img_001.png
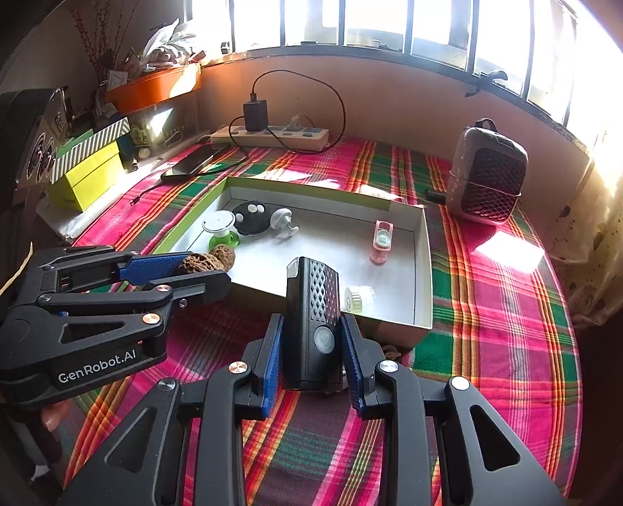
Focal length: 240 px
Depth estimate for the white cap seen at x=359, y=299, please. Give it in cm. 17.1 centimeters
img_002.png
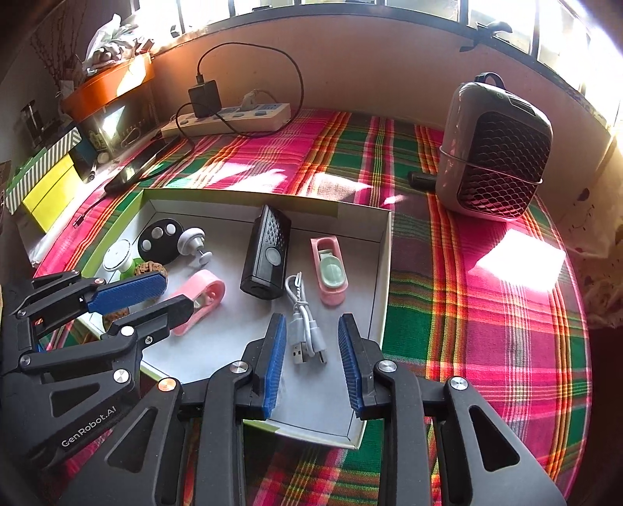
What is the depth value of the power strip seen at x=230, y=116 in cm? 33.0 centimeters
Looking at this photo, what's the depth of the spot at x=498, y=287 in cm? 15.6 centimeters
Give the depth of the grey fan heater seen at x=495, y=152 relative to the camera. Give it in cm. 13.7 centimeters
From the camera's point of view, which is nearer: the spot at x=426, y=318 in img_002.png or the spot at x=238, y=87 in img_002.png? The spot at x=426, y=318 in img_002.png
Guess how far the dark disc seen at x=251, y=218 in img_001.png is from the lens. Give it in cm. 24.5 centimeters
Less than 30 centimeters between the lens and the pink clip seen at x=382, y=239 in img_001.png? Yes
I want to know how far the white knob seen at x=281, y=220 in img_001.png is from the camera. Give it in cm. 24.5 centimeters
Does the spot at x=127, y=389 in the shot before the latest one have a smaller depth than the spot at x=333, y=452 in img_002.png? No
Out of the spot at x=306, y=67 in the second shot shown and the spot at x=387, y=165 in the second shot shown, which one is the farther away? The spot at x=306, y=67 in the second shot shown
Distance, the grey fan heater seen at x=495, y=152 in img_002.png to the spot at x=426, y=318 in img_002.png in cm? 14.7 centimeters
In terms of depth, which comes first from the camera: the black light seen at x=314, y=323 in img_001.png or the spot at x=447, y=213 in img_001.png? The black light seen at x=314, y=323 in img_001.png
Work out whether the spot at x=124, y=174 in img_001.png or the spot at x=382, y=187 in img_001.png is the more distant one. The spot at x=124, y=174 in img_001.png
